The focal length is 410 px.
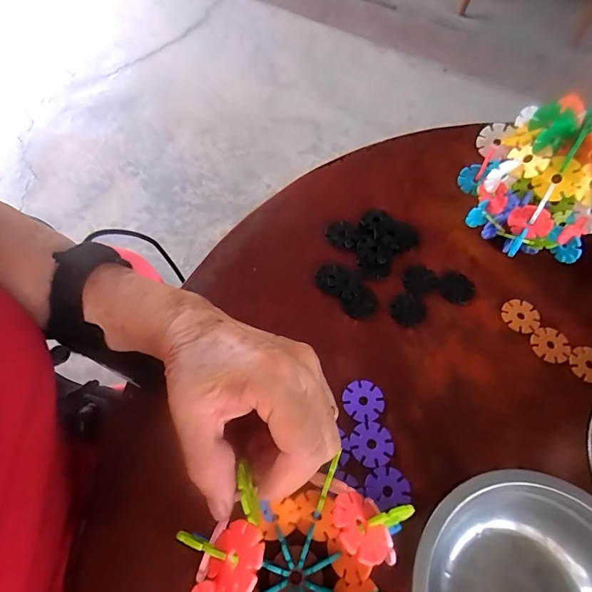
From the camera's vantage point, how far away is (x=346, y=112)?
129.5cm

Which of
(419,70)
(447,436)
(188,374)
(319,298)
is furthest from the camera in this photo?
(419,70)

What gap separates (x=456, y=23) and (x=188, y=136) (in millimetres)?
1078

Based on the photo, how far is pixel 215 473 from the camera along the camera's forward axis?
192 mm

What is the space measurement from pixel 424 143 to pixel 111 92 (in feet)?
3.768

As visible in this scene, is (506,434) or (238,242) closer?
(506,434)

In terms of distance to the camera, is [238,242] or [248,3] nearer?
[238,242]

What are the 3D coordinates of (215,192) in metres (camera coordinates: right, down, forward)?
(-0.218, -0.280, 1.120)

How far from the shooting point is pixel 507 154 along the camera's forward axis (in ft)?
1.099

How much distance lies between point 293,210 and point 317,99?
101.7cm

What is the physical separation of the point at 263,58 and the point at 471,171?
120.5 cm

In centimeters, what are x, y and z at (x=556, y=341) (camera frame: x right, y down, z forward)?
(22.0, 3.8, 34.8)

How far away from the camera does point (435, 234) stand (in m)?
0.397

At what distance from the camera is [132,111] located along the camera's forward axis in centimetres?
122.1

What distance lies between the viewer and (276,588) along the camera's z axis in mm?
240

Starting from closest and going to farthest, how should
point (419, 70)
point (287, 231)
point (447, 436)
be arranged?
point (447, 436) < point (287, 231) < point (419, 70)

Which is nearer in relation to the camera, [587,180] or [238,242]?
[587,180]

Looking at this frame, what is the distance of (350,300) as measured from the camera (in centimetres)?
36.1

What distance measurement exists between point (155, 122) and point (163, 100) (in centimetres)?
9.5

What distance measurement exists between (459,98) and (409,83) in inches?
6.55

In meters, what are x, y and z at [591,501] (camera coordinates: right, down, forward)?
(0.181, 0.126, 0.253)

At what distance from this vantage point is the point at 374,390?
1.064 feet

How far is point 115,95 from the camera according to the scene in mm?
1260
